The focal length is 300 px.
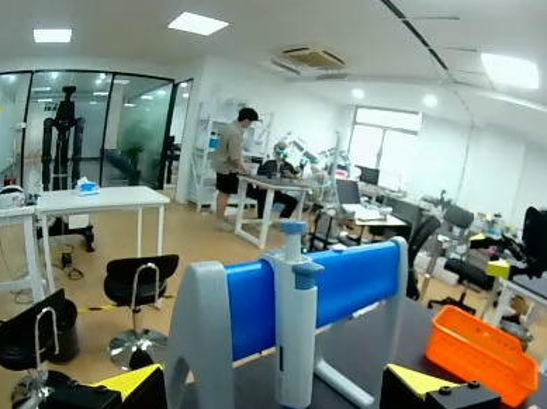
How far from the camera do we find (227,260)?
2840mm

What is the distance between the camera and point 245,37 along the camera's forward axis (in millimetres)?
3556

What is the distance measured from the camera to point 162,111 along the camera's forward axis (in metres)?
5.396

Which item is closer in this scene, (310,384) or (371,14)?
(310,384)

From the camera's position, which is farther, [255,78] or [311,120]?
[311,120]

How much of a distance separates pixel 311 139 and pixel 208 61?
2624mm

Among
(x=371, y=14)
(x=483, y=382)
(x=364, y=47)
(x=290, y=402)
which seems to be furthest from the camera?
(x=364, y=47)

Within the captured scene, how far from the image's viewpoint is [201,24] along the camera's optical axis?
3.096 m

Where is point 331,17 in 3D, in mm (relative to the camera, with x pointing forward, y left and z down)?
(2603, -572, -1960)

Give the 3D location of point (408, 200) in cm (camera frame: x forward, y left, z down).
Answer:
(515.0, -248.0, -15.4)

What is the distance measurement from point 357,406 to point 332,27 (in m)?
3.401

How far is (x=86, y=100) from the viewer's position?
442.5 cm

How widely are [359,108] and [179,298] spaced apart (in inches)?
261.93

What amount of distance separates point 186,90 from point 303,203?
3.280m

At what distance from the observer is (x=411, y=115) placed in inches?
208.82

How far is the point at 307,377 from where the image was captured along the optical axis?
0.194m

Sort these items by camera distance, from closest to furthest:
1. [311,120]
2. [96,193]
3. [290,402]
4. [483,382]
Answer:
[290,402], [483,382], [96,193], [311,120]

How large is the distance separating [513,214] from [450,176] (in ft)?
4.456

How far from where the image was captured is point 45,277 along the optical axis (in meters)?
1.790

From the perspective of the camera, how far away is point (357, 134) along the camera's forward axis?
20.513ft

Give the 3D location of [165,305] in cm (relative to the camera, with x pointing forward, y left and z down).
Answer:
(185.5, 74.3, 66.8)

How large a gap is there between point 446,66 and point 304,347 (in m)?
3.857

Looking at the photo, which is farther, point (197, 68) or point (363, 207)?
point (197, 68)
